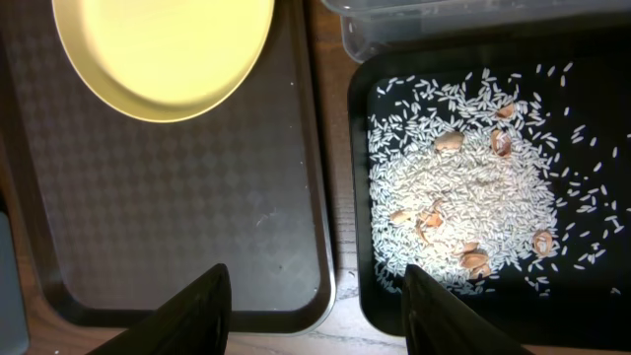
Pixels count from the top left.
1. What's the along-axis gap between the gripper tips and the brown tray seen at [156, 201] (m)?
0.176 metres
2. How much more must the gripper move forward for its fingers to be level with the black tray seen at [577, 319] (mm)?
92 millimetres
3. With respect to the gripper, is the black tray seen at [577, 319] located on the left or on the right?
right
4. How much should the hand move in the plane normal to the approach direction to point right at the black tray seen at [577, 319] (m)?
right by 0.187 metres and down by 0.114 metres
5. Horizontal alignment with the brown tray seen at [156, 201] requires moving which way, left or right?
left
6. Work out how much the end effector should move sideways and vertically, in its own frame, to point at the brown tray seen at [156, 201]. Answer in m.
left by 0.141 metres and down by 0.068 metres
